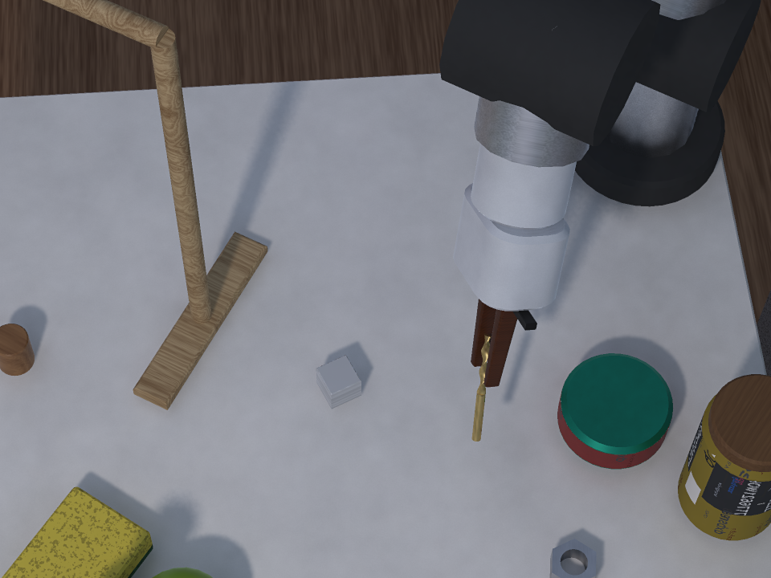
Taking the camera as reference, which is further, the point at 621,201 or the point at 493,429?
the point at 621,201

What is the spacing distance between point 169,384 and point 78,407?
73 millimetres

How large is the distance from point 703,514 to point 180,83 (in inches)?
19.70

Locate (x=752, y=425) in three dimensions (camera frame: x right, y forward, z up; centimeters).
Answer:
(25.2, 128.3, -9.4)

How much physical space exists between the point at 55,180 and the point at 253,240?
0.580ft

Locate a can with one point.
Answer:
(614, 411)

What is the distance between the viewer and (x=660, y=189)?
1.506 m

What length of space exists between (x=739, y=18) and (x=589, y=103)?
0.278 m

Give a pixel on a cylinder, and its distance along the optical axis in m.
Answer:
(15, 350), 1.417 m

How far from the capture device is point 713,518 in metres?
1.359

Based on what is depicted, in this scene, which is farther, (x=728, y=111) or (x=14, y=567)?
(x=728, y=111)

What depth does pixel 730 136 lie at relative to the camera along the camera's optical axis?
2.359m

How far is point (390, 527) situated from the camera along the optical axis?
1.389 meters

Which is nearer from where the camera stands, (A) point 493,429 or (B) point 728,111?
(A) point 493,429

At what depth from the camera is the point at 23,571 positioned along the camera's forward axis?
133.8cm

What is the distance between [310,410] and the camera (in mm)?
1435

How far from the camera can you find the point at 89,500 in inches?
53.76

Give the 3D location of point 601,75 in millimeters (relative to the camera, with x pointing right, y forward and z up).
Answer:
(131, 1132, 130)

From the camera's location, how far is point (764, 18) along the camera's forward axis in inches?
96.54
